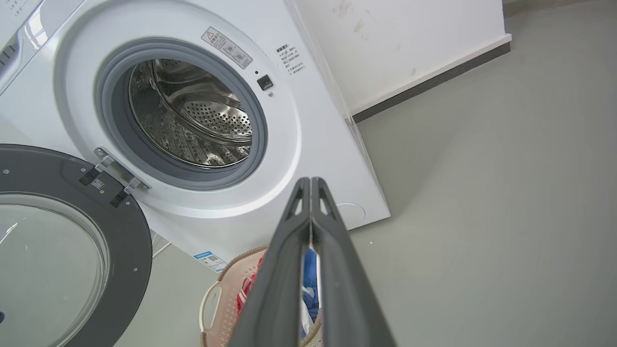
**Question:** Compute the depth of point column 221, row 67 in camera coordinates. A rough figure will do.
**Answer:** 41 cm

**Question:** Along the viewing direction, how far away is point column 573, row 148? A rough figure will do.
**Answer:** 55 cm

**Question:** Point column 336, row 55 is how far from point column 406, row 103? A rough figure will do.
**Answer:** 37 cm

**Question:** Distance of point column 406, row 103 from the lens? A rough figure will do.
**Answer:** 103 cm

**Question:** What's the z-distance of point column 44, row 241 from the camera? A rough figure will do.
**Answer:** 42 cm

